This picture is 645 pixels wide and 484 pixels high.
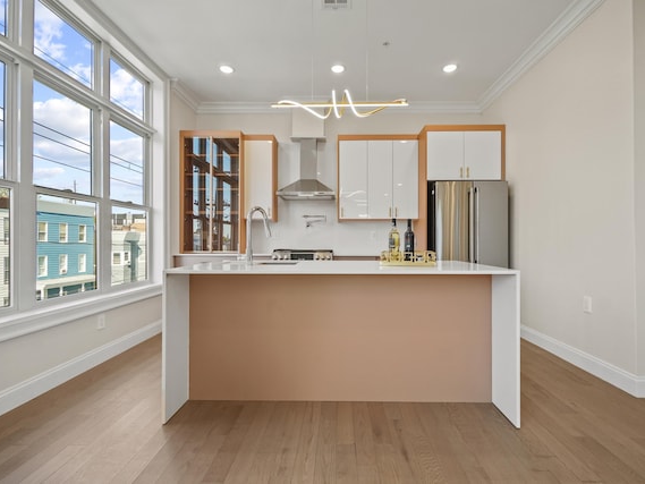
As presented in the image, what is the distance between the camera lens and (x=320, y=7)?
2.70 metres

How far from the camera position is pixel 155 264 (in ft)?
13.0

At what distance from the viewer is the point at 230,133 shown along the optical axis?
429 cm

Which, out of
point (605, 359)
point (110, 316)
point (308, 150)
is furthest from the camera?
point (308, 150)

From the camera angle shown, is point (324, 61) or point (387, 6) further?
point (324, 61)

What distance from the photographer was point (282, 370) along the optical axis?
2.20m

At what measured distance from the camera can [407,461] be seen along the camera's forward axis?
153cm

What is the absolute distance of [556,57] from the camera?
2.93m

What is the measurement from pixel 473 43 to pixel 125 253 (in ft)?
13.2

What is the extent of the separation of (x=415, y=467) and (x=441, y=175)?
3.27 m

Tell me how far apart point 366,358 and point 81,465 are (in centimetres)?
153

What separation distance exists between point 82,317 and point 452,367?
2.82m

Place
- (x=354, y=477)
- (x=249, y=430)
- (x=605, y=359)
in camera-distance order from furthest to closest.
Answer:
(x=605, y=359) → (x=249, y=430) → (x=354, y=477)

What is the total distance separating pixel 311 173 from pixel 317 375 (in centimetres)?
295

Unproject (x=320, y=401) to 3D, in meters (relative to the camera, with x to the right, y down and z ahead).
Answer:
(-0.01, 1.03, 2.15)

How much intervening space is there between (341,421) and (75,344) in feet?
7.13

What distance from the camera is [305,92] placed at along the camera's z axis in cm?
422

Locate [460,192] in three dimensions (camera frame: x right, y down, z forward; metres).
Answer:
(1.61, -0.58, 3.76)

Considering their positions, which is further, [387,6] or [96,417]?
[387,6]

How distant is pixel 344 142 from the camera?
4.34 metres

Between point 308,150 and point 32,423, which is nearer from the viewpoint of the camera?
point 32,423

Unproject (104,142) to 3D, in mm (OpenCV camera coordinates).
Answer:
(-1989, -916, 3163)

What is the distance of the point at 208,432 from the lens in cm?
183
